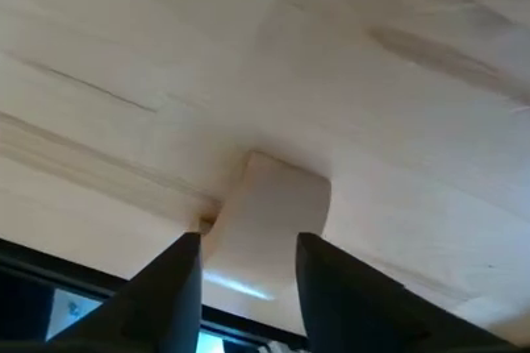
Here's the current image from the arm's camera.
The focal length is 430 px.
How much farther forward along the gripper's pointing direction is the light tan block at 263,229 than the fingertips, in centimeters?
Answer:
3.3 centimeters
